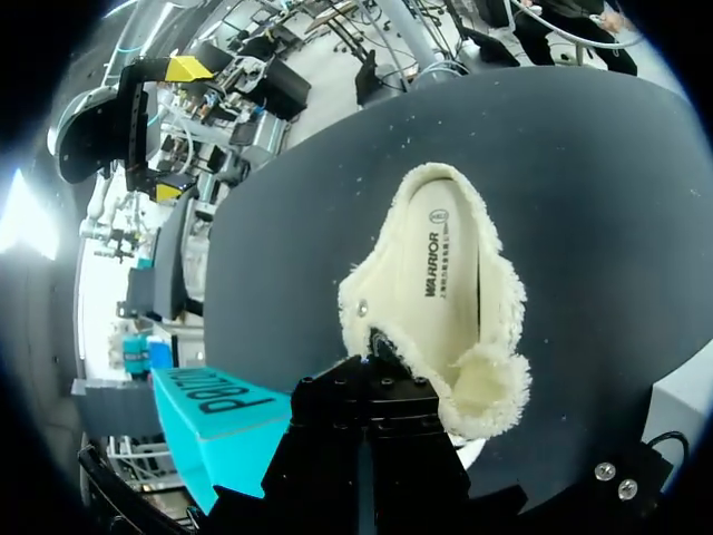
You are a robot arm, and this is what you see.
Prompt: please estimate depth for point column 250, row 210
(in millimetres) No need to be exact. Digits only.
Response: 412

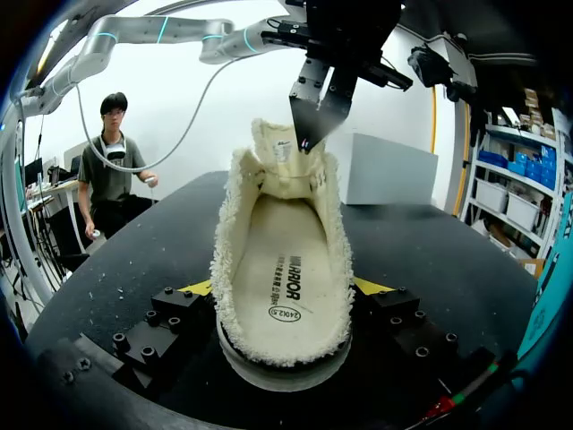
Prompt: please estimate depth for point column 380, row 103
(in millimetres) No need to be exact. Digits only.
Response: 1057

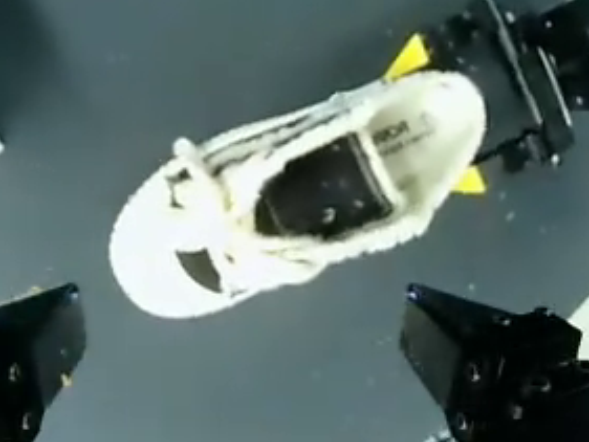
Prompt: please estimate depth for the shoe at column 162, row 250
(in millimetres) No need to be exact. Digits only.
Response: 238

